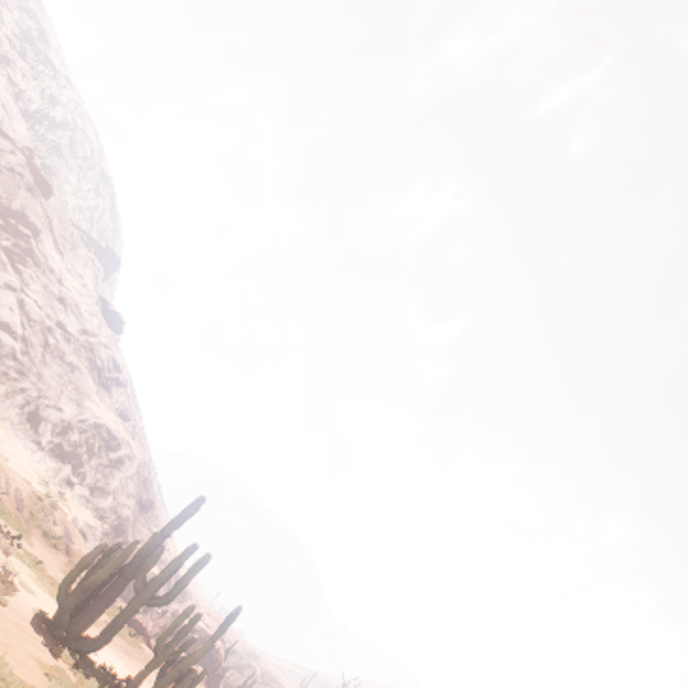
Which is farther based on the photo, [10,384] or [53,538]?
[10,384]

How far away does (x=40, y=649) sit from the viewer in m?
13.8

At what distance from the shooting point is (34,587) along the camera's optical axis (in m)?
20.5

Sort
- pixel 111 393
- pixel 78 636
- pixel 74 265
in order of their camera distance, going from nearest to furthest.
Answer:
pixel 78 636 < pixel 111 393 < pixel 74 265

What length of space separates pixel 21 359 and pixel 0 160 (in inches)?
849

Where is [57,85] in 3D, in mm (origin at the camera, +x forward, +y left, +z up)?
(79300, 34532, 30420)

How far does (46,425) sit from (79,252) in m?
27.9

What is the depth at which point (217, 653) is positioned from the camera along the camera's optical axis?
4407 centimetres

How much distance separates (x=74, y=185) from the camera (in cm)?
7920

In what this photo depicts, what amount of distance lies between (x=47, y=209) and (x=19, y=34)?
28837 millimetres

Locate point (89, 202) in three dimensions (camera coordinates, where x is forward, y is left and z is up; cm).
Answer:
(8275, 3285, 1754)

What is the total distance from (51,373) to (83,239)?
1040 inches

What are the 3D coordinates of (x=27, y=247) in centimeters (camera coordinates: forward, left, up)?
(5223, 2594, 741)

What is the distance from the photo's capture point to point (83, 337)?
182ft

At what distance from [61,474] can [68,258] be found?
27.1 m

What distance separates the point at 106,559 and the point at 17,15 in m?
79.7

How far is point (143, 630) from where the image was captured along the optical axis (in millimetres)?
28562

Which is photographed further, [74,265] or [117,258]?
[117,258]

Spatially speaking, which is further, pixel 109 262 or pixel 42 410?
pixel 109 262

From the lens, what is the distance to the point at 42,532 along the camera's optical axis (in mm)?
28388

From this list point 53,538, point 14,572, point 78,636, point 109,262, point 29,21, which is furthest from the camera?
point 29,21

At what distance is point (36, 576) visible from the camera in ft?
73.6

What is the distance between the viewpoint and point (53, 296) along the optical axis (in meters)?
53.2
